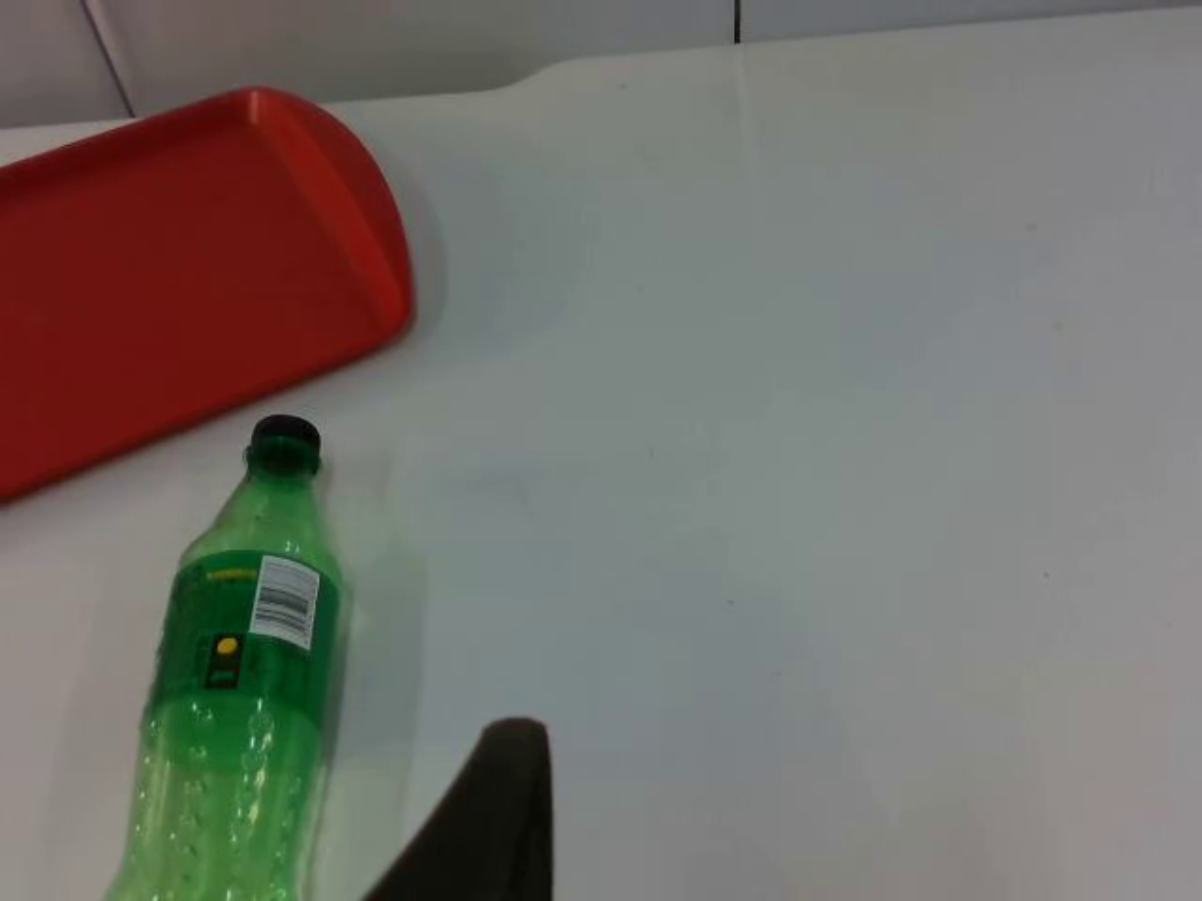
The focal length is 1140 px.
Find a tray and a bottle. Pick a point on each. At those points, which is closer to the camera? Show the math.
Tray: pixel (201, 254), depth: about 62.8 cm
Bottle: pixel (228, 787), depth: about 37.6 cm
Comparison: 37.6 < 62.8
Closer: bottle
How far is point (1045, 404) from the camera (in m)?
0.517
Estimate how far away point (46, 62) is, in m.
0.729
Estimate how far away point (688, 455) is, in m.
0.514
